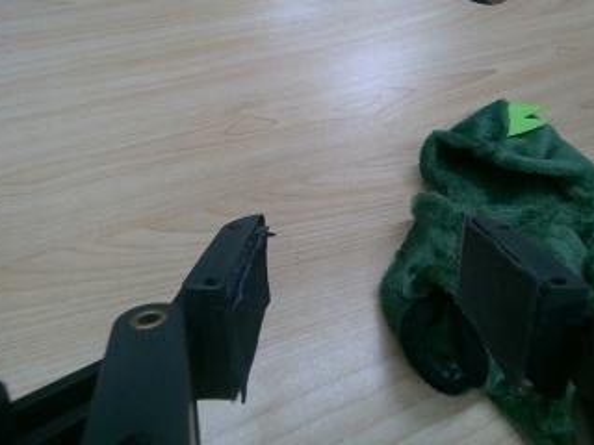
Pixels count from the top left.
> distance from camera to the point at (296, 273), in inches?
7.5 inches
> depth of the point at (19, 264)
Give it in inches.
7.5 inches
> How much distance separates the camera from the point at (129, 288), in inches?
7.3 inches
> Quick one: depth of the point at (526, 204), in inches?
7.6 inches
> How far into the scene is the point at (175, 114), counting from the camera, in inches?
9.8 inches
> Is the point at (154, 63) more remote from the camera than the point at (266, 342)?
Yes
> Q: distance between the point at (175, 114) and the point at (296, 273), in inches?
5.1 inches
